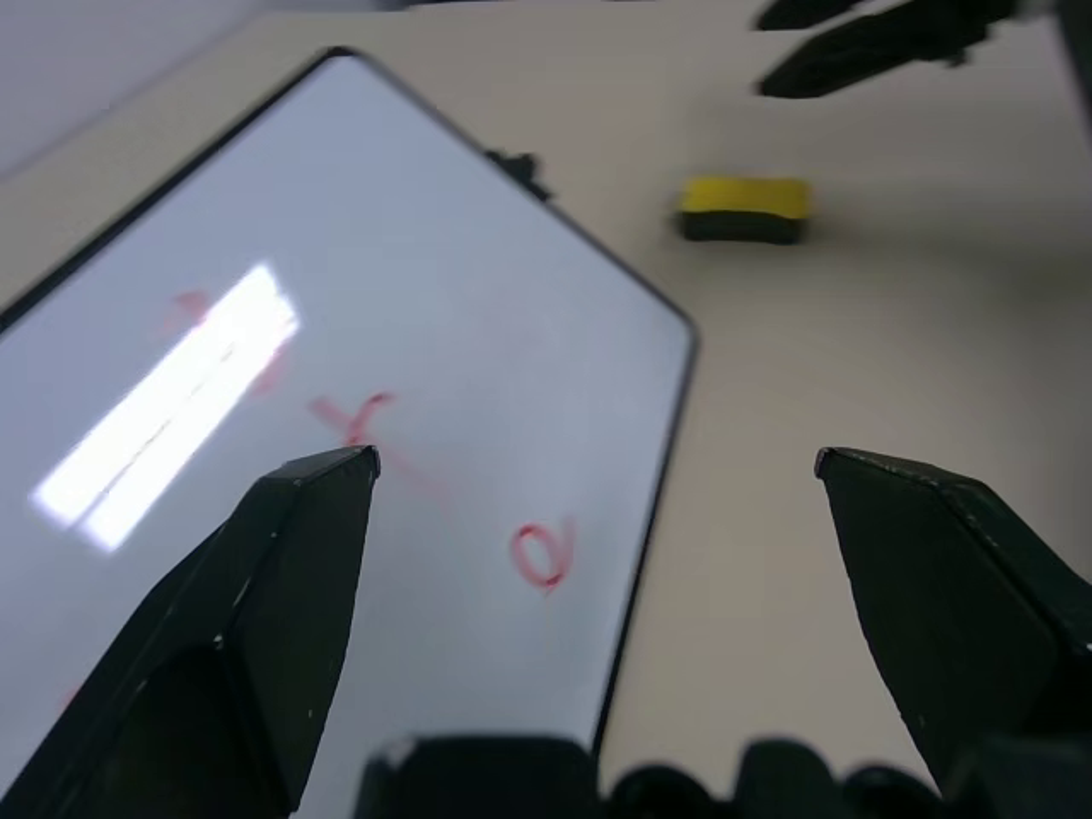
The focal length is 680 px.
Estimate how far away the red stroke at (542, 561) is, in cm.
24.8
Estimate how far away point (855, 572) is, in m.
0.094
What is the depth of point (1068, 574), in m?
0.065
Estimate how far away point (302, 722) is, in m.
0.071
